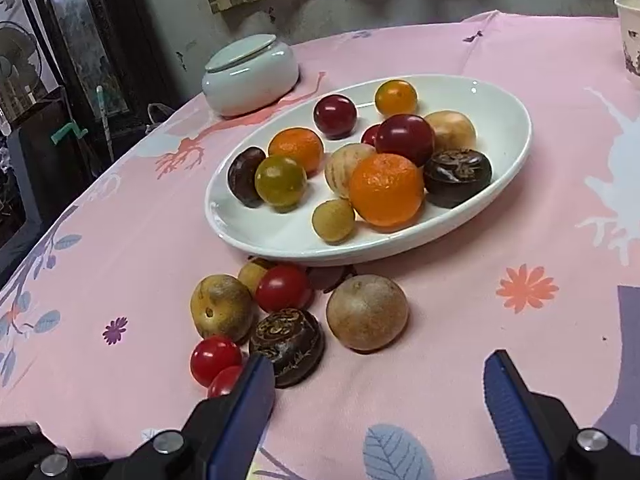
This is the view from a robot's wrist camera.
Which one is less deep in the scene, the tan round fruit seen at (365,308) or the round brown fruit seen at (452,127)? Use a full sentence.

Checking the tan round fruit seen at (365,308) against the round brown fruit seen at (452,127), the one with less depth is the tan round fruit.

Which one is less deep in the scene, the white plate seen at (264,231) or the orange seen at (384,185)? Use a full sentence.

Checking the white plate seen at (264,231) against the orange seen at (384,185), the one with less depth is the orange.

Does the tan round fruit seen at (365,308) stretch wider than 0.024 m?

Yes

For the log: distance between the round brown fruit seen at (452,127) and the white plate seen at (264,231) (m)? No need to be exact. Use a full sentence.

The estimated distance from the white plate seen at (264,231) to the round brown fruit seen at (452,127) is 0.16 m.

